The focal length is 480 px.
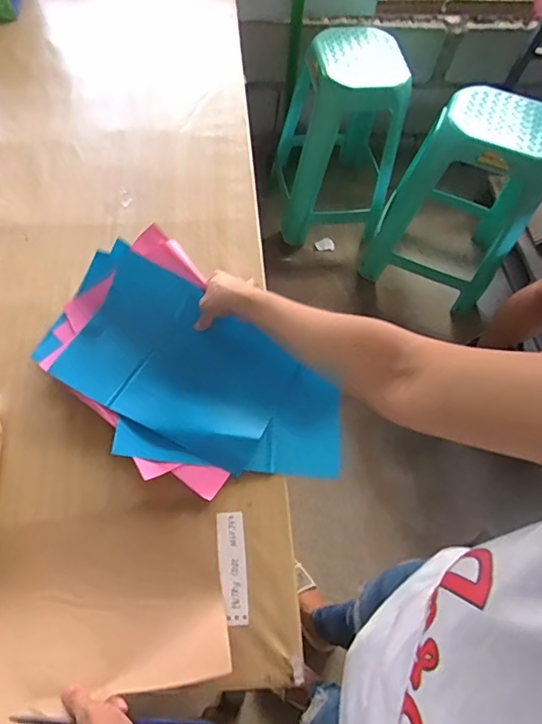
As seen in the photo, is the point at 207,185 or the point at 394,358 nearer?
the point at 394,358

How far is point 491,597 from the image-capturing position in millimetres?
246

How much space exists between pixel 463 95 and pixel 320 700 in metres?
1.625

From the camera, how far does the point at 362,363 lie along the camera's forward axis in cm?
43.6

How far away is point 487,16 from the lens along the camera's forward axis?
1976mm

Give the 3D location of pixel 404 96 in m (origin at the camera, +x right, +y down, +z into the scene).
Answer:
(0.420, -0.851, 1.541)

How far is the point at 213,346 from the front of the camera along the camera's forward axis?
0.662 m

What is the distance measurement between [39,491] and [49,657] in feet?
0.575

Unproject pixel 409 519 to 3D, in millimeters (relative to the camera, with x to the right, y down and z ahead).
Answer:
(455, 521, 1673)

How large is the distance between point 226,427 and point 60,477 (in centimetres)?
21.3

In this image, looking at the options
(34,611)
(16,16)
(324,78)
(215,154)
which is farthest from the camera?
(324,78)

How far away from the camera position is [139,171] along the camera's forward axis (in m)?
0.819

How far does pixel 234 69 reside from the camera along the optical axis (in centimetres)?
98.7

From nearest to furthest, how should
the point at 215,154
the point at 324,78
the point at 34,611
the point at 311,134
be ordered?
the point at 34,611 < the point at 215,154 < the point at 324,78 < the point at 311,134

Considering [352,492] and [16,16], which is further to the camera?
[352,492]

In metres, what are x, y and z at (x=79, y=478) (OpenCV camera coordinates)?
(-0.238, 0.143, 0.579)

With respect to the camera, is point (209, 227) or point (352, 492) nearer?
point (209, 227)

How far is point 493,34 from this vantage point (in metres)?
1.981

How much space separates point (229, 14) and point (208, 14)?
0.057 meters

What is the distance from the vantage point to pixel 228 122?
919 millimetres

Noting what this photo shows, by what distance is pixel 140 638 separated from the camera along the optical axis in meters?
0.506

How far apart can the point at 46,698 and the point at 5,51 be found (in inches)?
47.79

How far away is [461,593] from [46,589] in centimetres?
44.6
